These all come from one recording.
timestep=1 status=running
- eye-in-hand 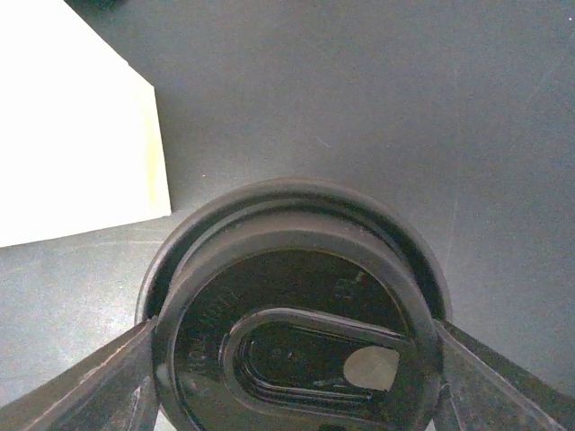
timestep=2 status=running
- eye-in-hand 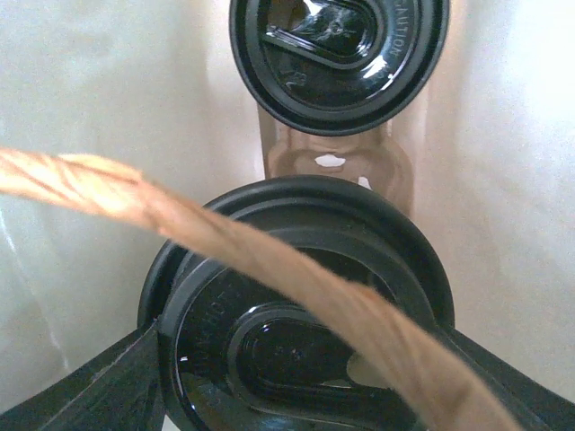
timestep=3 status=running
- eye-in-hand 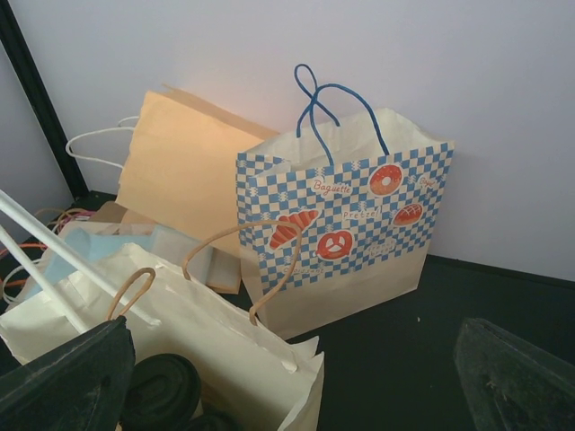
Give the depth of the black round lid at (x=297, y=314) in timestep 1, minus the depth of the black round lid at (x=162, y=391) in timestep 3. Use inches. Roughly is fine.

-11 inches

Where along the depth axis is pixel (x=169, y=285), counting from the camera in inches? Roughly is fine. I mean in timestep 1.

4 inches

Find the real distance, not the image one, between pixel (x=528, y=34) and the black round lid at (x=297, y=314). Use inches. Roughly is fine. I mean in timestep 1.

12 inches

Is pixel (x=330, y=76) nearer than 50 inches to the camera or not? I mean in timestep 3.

yes

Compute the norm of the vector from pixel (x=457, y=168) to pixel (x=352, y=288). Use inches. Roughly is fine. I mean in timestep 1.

9 inches

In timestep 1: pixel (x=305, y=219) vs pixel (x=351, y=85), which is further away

pixel (x=351, y=85)

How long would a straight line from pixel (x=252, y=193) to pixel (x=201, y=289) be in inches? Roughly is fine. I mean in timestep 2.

1 inch

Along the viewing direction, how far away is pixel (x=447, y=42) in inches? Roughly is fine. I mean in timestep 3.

19 inches

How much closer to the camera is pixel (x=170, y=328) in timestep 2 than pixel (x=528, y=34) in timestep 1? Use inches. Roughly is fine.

7 inches

